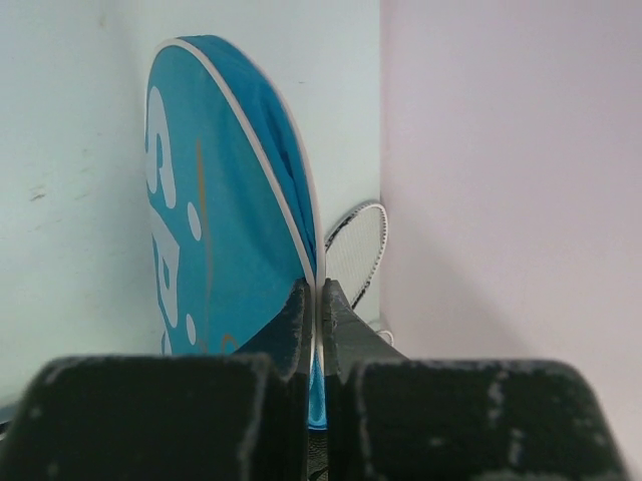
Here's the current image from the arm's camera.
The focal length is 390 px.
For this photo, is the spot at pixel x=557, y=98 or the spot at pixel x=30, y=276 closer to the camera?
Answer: The spot at pixel x=30, y=276
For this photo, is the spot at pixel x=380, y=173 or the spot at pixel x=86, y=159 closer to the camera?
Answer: The spot at pixel x=86, y=159
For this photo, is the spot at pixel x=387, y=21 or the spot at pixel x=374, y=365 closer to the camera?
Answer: The spot at pixel x=374, y=365
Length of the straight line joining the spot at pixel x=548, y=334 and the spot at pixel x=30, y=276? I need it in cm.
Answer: 69 cm
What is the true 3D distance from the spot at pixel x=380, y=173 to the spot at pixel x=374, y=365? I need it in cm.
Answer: 65 cm
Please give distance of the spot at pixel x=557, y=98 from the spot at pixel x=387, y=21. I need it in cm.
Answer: 24 cm
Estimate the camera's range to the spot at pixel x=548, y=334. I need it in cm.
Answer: 63 cm
